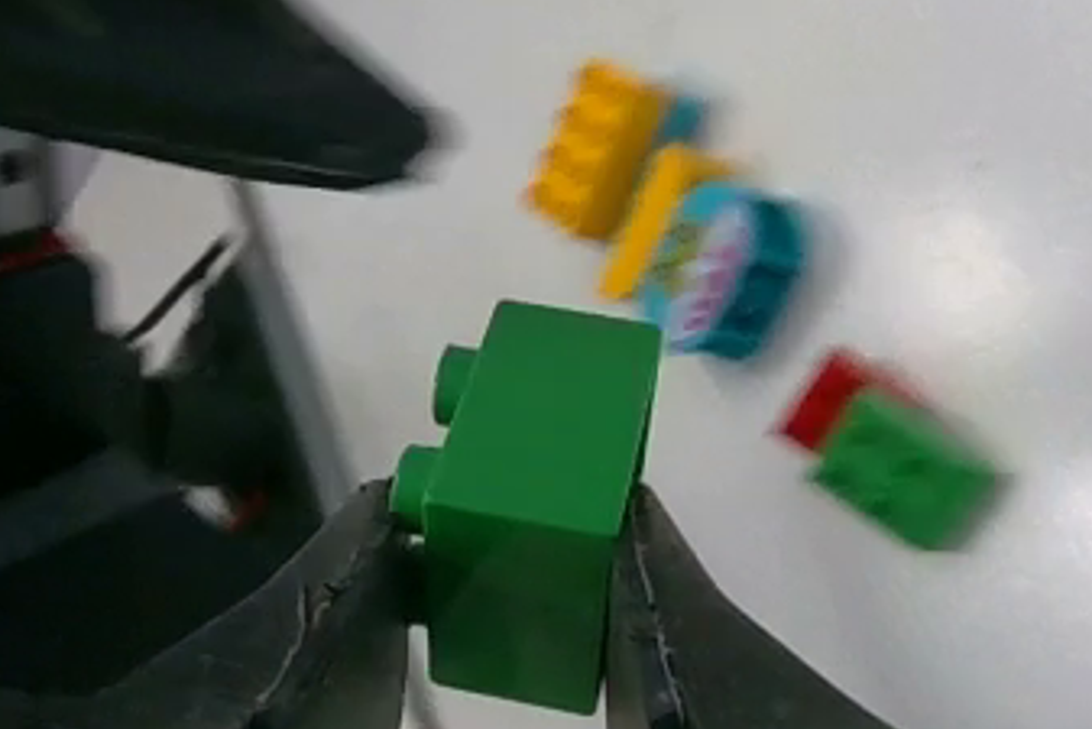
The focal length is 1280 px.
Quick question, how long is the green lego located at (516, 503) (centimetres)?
4.3 cm
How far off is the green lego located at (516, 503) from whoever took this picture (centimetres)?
12.5 cm
